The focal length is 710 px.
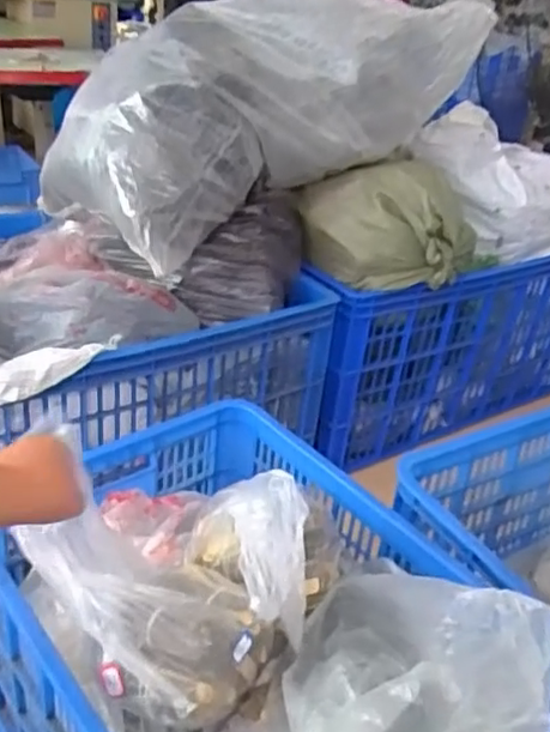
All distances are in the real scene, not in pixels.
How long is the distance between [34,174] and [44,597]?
69.86 inches

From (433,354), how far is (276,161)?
0.638 meters

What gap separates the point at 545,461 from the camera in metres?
1.133

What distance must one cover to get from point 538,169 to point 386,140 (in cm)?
49.8

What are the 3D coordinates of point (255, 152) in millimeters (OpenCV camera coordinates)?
(-38, -426, 1382)

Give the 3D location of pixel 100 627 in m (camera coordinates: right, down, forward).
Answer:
(-0.156, 0.230, 0.657)

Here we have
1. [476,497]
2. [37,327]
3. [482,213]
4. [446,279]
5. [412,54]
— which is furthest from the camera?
[482,213]

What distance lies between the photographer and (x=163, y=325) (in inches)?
51.72

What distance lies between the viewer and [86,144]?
4.286 ft

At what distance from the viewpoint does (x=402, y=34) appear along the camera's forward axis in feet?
4.520

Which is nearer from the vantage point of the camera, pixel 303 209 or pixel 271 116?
pixel 271 116

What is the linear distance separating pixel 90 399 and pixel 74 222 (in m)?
0.572

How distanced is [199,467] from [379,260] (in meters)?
0.713

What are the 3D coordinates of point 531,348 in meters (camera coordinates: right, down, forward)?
(0.743, -0.059, 2.084)

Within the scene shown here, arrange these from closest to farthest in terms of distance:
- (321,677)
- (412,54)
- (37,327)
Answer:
1. (321,677)
2. (37,327)
3. (412,54)

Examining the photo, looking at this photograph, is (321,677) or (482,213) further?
(482,213)

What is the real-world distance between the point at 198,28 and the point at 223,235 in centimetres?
40.3

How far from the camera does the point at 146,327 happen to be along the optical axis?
4.263ft

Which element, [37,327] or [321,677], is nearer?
[321,677]

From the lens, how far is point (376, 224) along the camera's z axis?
1506 mm

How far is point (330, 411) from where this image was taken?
169.3 centimetres

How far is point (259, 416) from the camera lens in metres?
1.024

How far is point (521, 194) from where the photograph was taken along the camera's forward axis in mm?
1756
